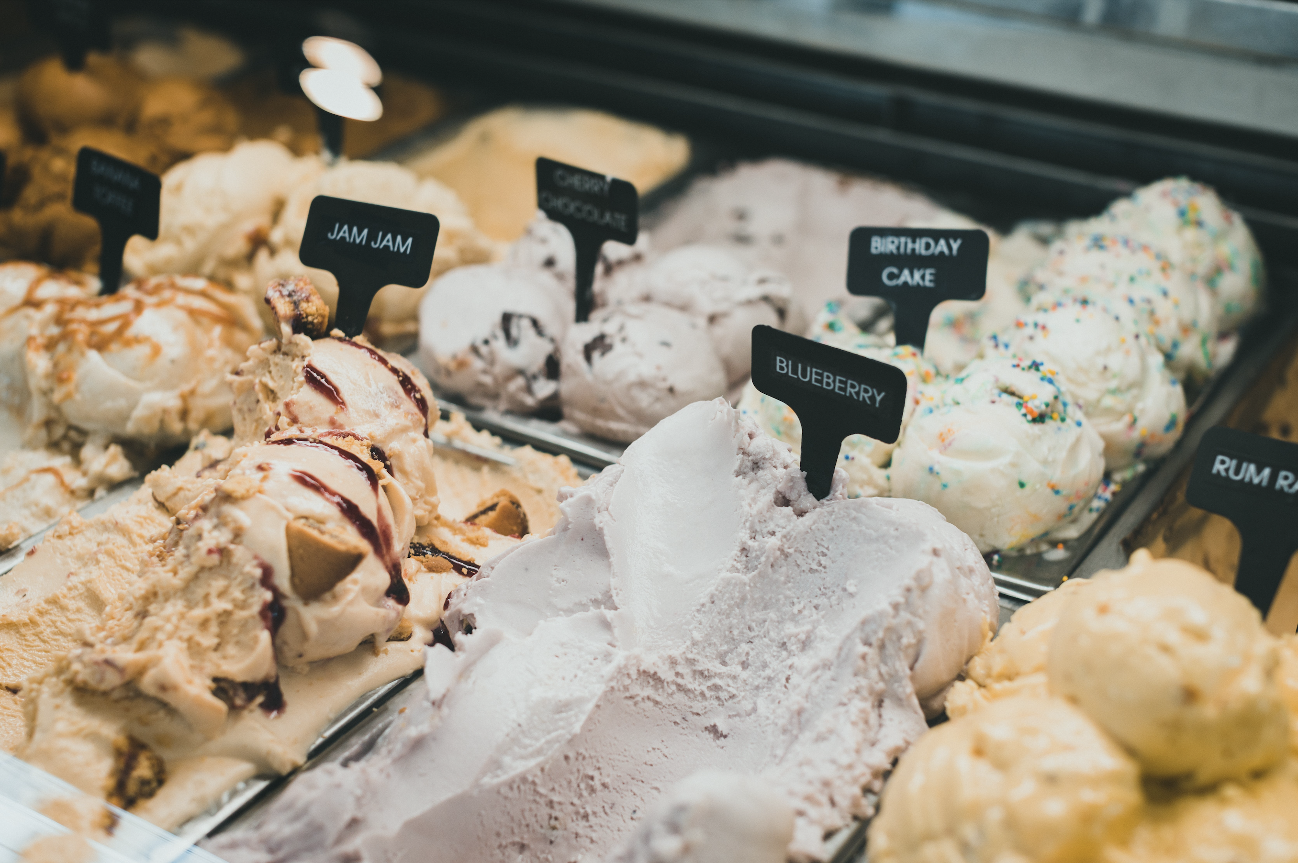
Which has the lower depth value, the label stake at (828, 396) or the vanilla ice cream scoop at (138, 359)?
In the depth comparison of the label stake at (828, 396) and the vanilla ice cream scoop at (138, 359), the closer one is the label stake.
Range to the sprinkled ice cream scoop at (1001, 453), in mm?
Along the camera's viewing axis, the sprinkled ice cream scoop at (1001, 453) is 566mm out.
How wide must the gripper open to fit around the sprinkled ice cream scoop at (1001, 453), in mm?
The true width of the sprinkled ice cream scoop at (1001, 453) is 75mm.
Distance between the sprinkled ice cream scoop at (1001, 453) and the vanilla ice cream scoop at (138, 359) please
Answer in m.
The vanilla ice cream scoop at (138, 359) lies at a distance from the sprinkled ice cream scoop at (1001, 453) of about 0.343m.
